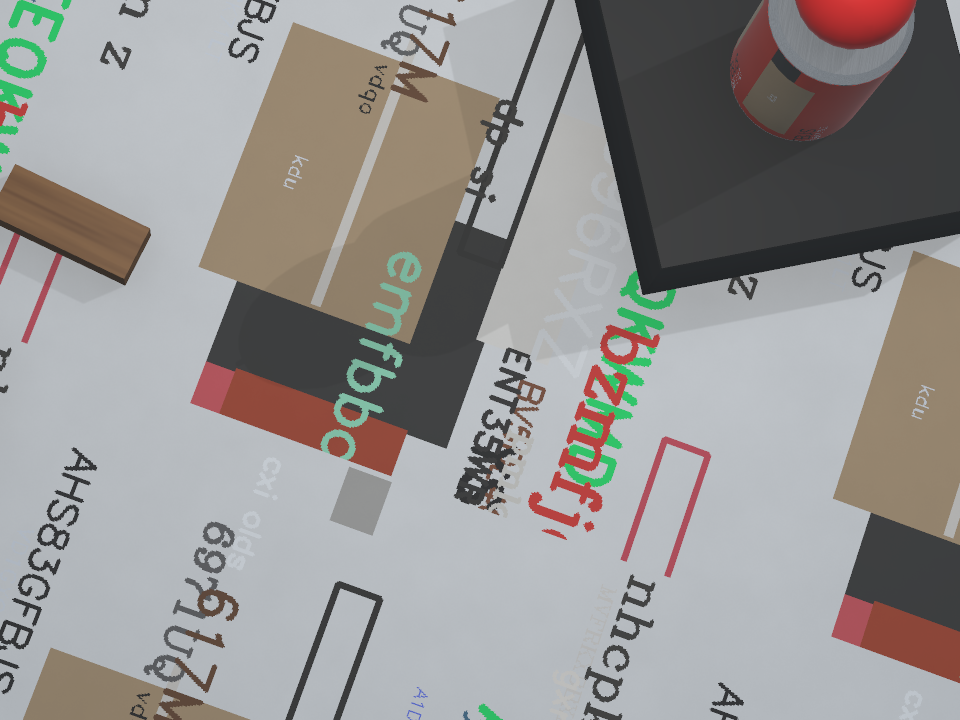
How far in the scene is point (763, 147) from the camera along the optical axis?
140.2 cm

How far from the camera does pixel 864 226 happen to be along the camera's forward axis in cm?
139.9

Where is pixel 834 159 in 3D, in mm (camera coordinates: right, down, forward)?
(189, -107, 1405)

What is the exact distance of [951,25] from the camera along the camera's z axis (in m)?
1.426

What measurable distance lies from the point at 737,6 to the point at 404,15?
0.612 feet

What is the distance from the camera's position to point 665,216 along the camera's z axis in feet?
4.560

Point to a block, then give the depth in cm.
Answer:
(71, 225), 140.6 cm

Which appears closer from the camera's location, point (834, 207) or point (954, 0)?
point (834, 207)

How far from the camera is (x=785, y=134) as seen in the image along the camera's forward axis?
4.568 ft

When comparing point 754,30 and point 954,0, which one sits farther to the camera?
point 954,0

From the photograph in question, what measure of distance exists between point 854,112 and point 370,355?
289 millimetres

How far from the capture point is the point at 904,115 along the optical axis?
141.3 cm

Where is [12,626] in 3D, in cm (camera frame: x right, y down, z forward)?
(-24.5, 14.0, 137.9)

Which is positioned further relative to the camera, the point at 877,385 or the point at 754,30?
the point at 877,385

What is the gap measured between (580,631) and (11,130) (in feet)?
1.346

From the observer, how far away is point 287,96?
144.8cm

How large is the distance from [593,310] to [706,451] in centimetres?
9.9

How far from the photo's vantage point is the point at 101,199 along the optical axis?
1.427m
